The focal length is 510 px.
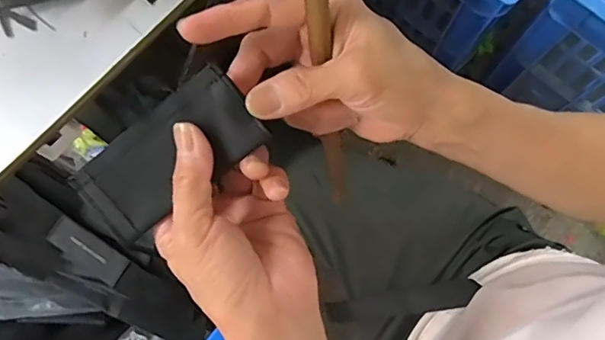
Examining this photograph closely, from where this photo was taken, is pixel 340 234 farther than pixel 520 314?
Yes

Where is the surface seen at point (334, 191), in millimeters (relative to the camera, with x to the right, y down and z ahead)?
(35, 24, 560)

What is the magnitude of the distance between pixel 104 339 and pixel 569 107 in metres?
0.77

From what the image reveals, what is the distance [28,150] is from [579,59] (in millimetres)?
741

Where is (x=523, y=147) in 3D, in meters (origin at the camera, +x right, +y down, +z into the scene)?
(0.132, -0.013, 0.303)

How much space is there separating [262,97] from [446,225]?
1.120 ft

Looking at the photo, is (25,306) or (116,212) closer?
(116,212)

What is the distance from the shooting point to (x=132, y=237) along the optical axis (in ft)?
0.92

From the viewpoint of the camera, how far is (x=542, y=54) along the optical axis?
0.79 metres

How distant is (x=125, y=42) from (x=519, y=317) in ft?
1.20

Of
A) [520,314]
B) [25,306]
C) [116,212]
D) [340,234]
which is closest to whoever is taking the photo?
[116,212]

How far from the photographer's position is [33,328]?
623 millimetres

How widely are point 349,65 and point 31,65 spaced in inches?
10.96

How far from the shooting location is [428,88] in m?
0.27

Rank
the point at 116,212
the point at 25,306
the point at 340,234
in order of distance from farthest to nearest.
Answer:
the point at 25,306, the point at 340,234, the point at 116,212

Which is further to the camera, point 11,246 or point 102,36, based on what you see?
point 11,246

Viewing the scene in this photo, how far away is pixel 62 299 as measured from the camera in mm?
656

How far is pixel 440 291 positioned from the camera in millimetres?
455

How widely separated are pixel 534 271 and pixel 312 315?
224mm

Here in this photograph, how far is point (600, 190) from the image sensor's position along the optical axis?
322 mm

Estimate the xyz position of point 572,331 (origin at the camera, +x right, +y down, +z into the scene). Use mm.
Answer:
(133, 80, 251)

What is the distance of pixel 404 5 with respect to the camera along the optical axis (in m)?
0.85

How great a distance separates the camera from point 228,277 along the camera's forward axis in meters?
0.25
